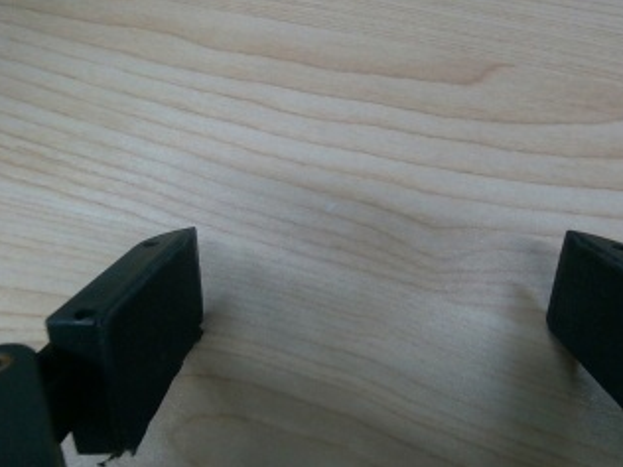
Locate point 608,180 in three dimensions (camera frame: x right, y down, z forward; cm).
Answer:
(8.3, -1.5, 11.5)

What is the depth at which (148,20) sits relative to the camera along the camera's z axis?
15.5 centimetres

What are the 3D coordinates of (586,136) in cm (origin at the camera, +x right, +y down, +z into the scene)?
(8.1, -2.9, 12.2)

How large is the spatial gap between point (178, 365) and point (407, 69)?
0.111 meters

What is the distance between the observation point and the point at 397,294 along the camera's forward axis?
0.338 feet

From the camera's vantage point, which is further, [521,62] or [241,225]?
[521,62]

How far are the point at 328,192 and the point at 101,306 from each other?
0.225 ft

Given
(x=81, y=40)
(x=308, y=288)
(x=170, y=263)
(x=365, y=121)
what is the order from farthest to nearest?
(x=81, y=40)
(x=365, y=121)
(x=308, y=288)
(x=170, y=263)

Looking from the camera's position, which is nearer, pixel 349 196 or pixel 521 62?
pixel 349 196

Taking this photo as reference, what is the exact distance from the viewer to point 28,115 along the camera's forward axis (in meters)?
0.136

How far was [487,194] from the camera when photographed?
114mm

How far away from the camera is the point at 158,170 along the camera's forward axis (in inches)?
4.89

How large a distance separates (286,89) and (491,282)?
0.084m

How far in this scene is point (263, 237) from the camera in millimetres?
113

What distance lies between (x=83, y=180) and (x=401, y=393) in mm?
103

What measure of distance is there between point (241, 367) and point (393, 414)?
0.115 ft

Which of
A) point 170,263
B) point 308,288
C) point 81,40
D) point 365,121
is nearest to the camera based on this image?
point 170,263

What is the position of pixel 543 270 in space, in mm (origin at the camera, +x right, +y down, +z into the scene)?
(58, 9, 104)

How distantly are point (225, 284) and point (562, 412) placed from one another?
8.2 centimetres

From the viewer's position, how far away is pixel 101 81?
0.465 ft

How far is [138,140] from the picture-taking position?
0.425ft

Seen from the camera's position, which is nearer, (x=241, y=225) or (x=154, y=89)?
(x=241, y=225)

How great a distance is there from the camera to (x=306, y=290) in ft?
0.345
